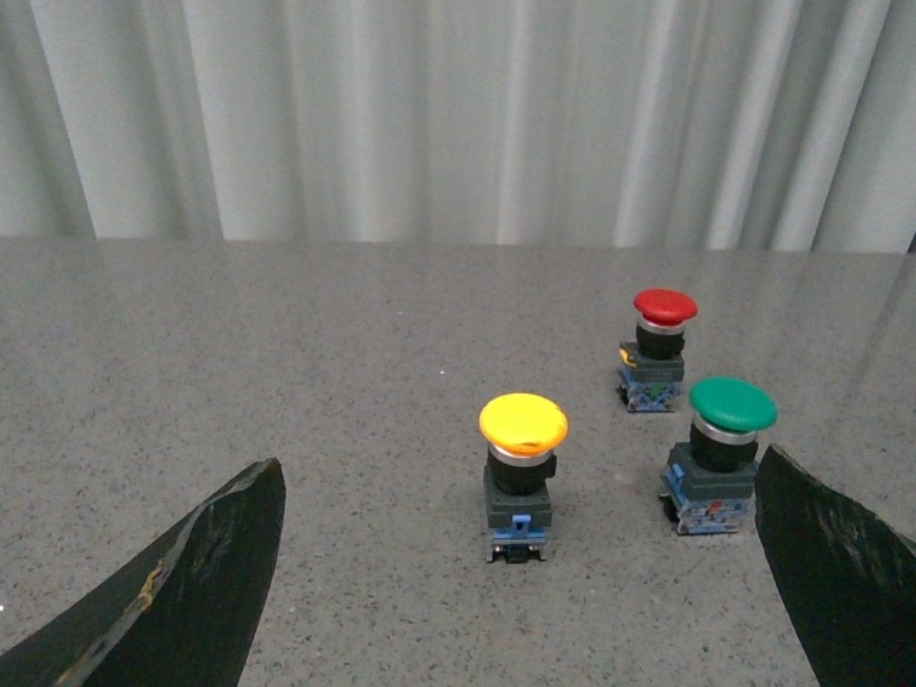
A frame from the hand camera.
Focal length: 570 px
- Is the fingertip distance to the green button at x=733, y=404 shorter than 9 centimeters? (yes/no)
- no
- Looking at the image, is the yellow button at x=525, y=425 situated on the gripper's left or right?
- right
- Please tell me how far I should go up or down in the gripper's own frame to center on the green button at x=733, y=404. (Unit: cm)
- down by 8.4 centimeters
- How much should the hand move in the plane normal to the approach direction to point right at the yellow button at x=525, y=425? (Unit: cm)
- right by 1.9 centimeters, then down by 8.2 centimeters
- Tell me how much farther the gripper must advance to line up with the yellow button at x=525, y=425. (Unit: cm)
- approx. 11.7 centimeters
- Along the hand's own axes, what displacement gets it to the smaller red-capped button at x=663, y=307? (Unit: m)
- right by 0.115 meters, then down by 0.083 meters, then forward by 0.235 meters
